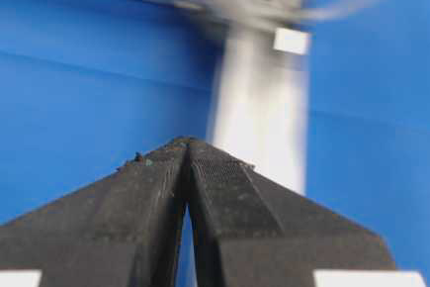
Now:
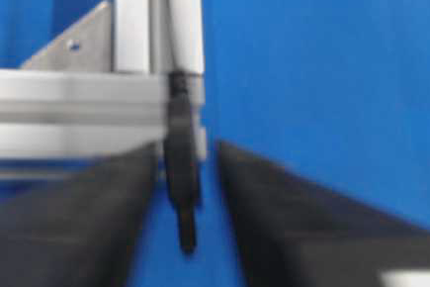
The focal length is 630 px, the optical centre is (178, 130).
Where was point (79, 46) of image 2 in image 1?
out of view
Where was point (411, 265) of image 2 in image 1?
on the gripper
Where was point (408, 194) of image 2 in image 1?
out of view
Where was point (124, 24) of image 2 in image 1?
out of view
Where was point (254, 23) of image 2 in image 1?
out of view
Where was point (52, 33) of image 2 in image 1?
out of view
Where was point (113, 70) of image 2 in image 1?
out of view
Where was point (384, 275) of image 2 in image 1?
on the gripper
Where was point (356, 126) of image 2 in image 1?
out of view
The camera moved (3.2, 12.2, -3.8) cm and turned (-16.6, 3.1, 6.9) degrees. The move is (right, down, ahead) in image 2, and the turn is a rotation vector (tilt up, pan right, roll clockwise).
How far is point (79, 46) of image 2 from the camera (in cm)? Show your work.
Same point in image 1: out of view, so can't triangulate
Depth by eye ≈ 21.3 cm
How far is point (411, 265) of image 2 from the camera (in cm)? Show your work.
Same point in image 1: it moves with the camera, so can't triangulate
Depth by eye ≈ 7.1 cm
